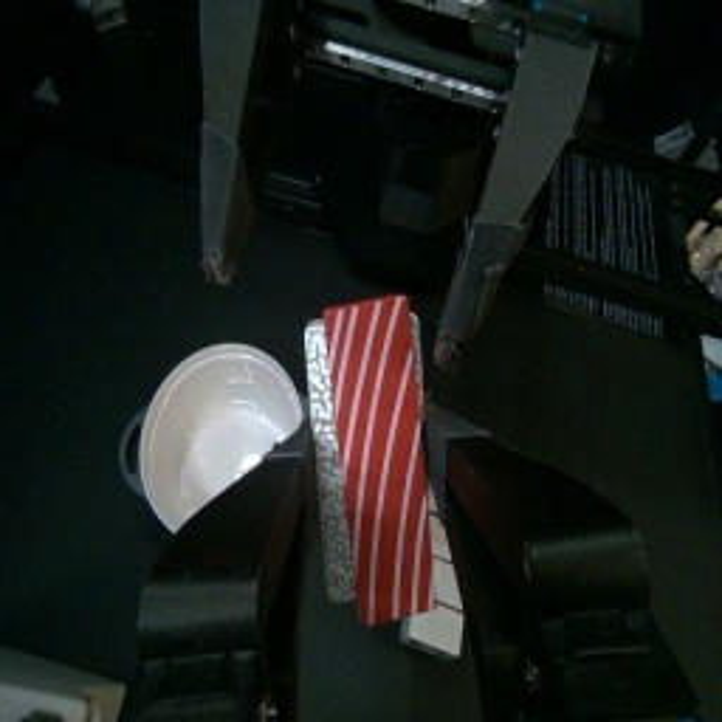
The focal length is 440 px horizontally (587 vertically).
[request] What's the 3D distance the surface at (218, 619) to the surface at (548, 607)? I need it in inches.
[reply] 2.1 in
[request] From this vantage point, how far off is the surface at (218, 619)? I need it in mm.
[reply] 69 mm
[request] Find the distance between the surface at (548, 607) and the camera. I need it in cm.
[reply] 7.2 cm
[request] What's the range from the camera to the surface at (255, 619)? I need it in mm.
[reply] 69 mm
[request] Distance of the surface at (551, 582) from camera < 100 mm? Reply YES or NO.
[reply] YES
